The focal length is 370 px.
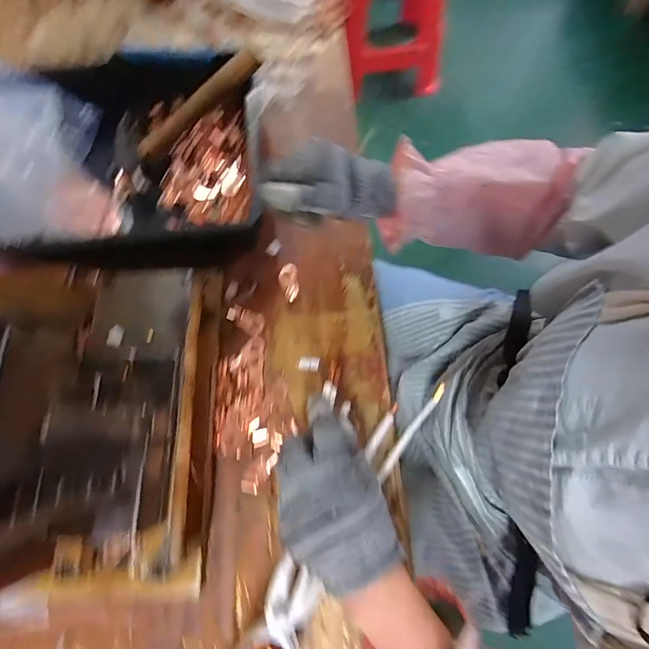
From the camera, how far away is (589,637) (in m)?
0.22

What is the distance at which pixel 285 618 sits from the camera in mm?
273

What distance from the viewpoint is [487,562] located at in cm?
42.0

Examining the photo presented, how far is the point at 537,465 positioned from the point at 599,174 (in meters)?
0.24

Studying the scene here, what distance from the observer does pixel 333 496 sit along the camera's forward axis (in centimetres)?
25.0

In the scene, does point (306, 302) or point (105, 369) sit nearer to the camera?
point (105, 369)

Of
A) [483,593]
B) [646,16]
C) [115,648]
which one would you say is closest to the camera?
[115,648]

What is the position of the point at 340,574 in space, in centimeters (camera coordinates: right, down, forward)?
(1.1, 17.9, 26.2)

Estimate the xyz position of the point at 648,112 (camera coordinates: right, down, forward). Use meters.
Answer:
(1.007, -0.658, 1.139)

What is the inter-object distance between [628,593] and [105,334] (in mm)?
395

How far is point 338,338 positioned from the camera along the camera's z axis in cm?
39.5

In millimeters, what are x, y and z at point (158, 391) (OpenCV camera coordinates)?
(-132, 53, 291)

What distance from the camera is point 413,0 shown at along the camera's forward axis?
1250 mm

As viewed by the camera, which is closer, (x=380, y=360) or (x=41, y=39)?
(x=380, y=360)

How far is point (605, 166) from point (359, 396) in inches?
11.53

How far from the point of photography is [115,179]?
1.452ft

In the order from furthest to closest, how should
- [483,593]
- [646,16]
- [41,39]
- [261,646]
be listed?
[646,16]
[41,39]
[483,593]
[261,646]

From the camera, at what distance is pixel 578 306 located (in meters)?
0.27

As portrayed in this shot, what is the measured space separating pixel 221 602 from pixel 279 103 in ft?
1.83

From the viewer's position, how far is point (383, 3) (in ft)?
4.05

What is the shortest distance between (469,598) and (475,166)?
448mm

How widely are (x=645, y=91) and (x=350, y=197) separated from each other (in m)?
1.37

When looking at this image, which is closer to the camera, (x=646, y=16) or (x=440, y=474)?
(x=440, y=474)
